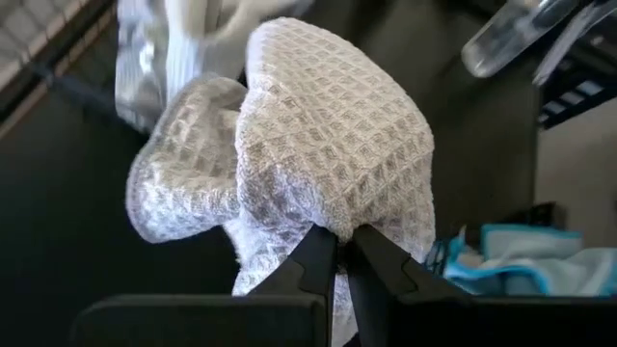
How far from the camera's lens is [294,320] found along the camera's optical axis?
35mm

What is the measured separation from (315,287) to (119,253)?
0.377m

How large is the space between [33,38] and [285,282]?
0.525 m

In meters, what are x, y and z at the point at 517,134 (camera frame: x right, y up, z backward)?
(0.383, 0.078, -0.576)

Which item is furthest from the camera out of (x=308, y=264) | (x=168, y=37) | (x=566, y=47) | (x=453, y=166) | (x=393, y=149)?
(x=566, y=47)

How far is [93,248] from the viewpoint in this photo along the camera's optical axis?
352 millimetres

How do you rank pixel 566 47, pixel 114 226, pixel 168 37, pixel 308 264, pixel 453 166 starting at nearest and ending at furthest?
pixel 308 264 → pixel 168 37 → pixel 114 226 → pixel 453 166 → pixel 566 47

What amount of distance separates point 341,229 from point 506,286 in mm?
260

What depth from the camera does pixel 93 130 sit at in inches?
15.39

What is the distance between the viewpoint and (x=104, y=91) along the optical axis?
409mm

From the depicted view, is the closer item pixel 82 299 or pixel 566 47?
pixel 82 299

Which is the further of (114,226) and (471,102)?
(471,102)

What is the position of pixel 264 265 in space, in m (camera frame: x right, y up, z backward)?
(-0.017, -0.032, -0.114)

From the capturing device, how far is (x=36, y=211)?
1.142ft

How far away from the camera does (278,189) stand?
0.097 m

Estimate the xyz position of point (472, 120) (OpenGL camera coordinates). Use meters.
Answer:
(0.290, 0.100, -0.558)

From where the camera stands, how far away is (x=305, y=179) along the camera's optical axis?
9.2 centimetres

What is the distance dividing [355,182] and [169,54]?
0.889ft

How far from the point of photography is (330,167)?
0.313 ft

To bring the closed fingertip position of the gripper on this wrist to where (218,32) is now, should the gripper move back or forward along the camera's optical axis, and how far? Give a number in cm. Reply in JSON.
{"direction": "forward", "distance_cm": 20.0}

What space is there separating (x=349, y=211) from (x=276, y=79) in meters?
0.055

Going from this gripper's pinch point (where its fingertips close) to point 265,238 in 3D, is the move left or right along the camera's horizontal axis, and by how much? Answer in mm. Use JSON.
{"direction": "left", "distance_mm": 26}

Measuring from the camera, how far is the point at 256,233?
0.369 feet

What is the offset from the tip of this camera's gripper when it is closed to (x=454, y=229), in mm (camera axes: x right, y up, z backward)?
(208, -62, -363)

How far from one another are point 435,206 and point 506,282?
21.0 cm

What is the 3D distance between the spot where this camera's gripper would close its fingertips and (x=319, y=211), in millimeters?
21
